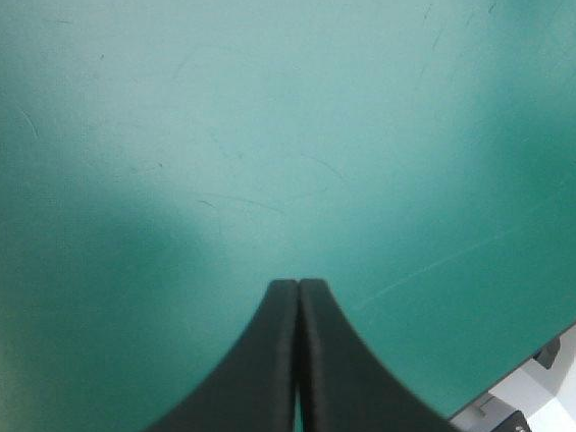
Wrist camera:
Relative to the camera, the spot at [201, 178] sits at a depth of 28.6 cm.
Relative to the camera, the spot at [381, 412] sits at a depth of 6.9 cm.
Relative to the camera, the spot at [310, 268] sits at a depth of 30.6 cm.
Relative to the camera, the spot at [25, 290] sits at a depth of 26.3 cm.
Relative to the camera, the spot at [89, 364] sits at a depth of 27.3 cm.
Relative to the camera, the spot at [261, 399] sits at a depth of 7.2 cm.
